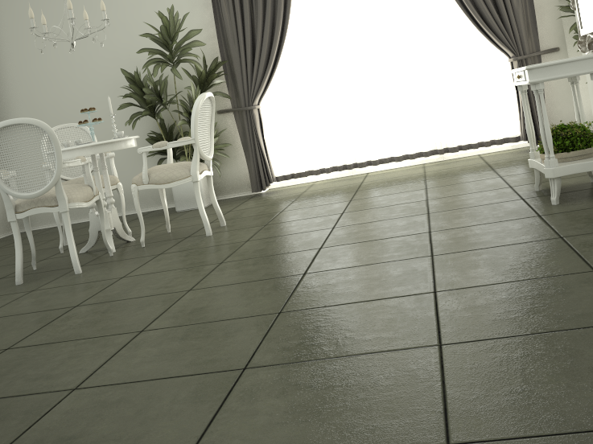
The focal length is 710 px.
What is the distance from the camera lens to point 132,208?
26.6ft

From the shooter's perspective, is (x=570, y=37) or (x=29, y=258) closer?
(x=29, y=258)

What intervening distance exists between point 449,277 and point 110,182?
148 inches

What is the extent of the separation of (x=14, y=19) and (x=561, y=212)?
6.65 m

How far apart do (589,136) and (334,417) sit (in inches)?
118

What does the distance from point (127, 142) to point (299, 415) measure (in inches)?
152

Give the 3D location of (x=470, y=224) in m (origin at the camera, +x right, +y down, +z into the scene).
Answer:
(0.96, 0.01, 3.95)

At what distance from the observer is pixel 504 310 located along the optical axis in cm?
241

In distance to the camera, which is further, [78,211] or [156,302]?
[78,211]

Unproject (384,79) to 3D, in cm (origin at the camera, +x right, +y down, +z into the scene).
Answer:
(92, -148, 728)

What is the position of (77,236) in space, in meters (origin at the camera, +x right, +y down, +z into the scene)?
(-2.08, 0.14, 6.83)

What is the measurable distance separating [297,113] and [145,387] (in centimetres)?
550

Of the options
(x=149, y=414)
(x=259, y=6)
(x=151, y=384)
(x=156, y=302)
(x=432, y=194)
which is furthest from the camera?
(x=259, y=6)

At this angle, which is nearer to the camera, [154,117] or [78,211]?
[154,117]

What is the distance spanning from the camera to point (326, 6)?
7.27 m

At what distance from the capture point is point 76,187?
492 cm

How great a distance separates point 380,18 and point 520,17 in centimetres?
142

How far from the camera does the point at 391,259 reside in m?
3.46

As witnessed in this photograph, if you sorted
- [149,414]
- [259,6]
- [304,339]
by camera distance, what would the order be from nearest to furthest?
[149,414] → [304,339] → [259,6]

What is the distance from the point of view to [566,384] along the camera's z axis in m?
1.78

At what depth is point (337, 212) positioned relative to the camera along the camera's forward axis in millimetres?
5292

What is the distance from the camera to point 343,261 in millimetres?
3596

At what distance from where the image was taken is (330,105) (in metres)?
7.45
